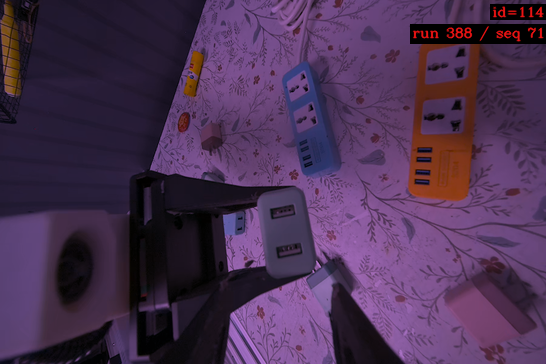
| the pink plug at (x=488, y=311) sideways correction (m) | 0.184 right |
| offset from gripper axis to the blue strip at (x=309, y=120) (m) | 0.045 right and 0.024 up |
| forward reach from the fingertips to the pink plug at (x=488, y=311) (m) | 0.046 |
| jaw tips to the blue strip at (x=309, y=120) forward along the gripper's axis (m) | 0.232 |
